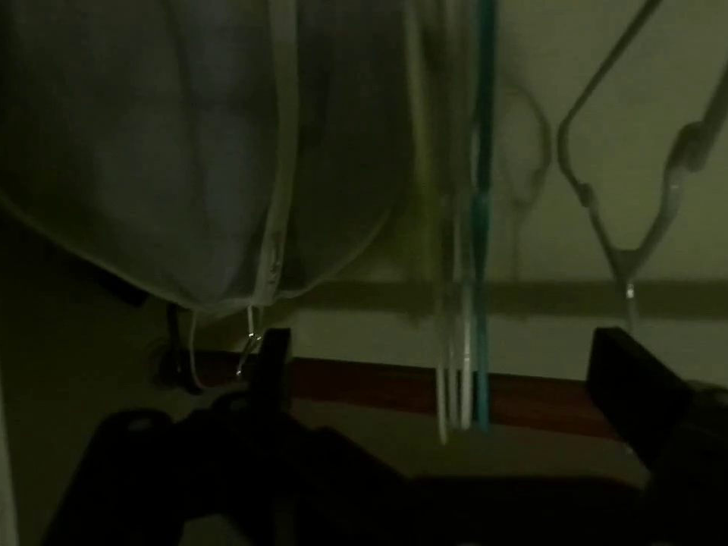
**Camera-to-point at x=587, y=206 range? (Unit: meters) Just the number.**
0.546

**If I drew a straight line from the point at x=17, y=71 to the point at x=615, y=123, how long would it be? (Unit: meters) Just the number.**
0.487

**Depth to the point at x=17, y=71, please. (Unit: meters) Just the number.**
0.236

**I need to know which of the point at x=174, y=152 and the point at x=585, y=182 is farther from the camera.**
point at x=585, y=182

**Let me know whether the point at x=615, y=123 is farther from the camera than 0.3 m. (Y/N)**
Y.

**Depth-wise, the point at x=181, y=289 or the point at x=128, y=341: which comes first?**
point at x=181, y=289

